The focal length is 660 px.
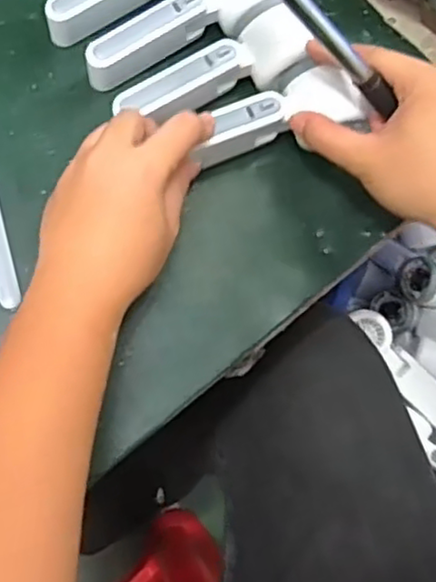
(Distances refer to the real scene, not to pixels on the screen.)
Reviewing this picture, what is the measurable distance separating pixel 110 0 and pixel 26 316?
0.266 meters

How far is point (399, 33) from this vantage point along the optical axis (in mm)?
540

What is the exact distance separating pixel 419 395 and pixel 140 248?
0.528 m

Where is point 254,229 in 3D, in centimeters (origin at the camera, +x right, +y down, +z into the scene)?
(2.5, -4.6, 48.0)

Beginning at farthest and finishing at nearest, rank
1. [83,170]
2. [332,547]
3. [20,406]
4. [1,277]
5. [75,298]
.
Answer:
1. [332,547]
2. [1,277]
3. [83,170]
4. [75,298]
5. [20,406]

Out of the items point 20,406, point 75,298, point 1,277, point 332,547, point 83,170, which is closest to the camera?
point 20,406

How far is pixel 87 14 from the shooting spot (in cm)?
46.2

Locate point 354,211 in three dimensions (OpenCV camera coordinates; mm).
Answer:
(98, -60, 495)

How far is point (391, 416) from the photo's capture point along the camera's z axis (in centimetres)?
55.5

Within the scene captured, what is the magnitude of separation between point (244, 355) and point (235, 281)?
0.050 m

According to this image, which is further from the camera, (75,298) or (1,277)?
(1,277)

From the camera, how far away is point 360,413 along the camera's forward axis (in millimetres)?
530

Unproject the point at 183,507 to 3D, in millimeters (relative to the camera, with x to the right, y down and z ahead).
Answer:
(-62, 344, 1125)

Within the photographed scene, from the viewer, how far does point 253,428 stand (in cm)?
54.8

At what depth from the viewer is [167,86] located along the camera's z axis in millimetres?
452

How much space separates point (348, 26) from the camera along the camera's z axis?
21.10 inches

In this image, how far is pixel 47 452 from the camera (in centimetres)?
29.8

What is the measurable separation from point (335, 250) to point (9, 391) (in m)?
0.266

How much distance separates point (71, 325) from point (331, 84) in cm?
24.9

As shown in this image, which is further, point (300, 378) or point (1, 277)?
point (300, 378)

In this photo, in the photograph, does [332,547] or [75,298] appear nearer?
[75,298]

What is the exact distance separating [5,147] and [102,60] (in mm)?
96

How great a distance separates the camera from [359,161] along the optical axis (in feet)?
1.405
